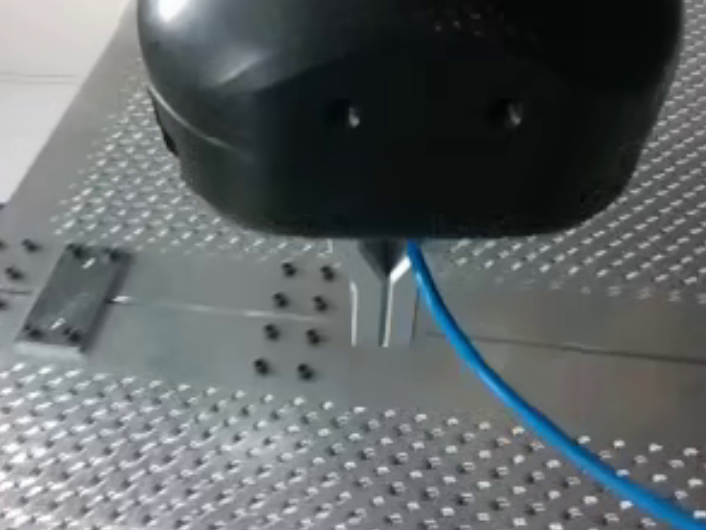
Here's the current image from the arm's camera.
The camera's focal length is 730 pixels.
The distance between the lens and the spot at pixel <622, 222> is 57.4 cm.
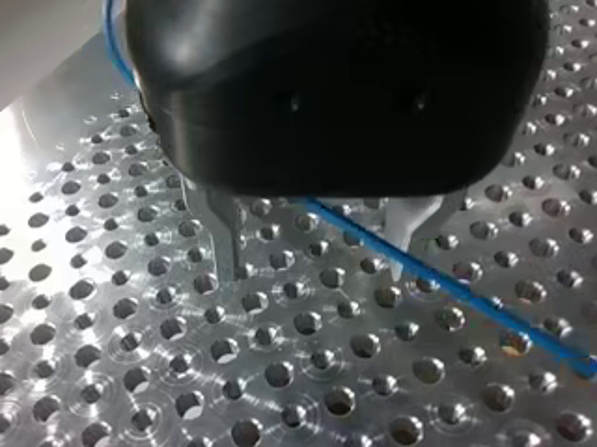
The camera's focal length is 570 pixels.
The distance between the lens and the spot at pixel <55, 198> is 23.4 cm.
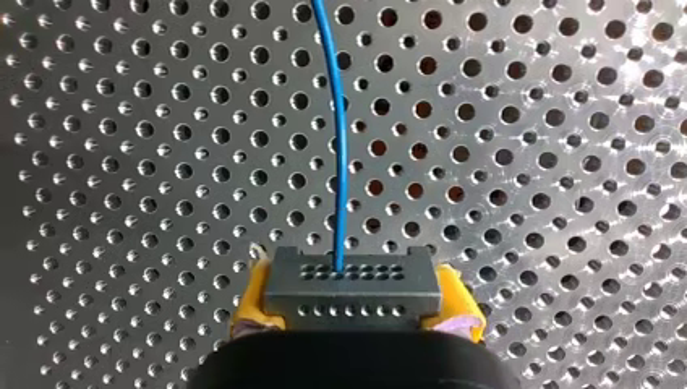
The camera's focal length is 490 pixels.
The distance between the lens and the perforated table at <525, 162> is 23.5 cm.
